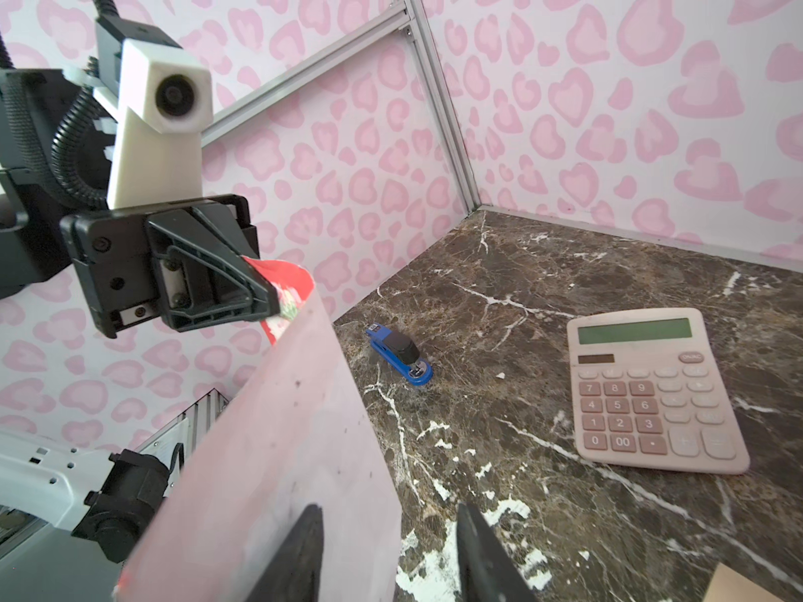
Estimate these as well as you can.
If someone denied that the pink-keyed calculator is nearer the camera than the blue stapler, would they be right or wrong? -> wrong
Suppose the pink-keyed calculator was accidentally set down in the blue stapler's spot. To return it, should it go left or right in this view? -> right
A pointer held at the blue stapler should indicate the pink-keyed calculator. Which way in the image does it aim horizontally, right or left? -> right
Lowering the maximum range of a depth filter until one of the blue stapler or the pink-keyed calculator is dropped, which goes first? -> the blue stapler
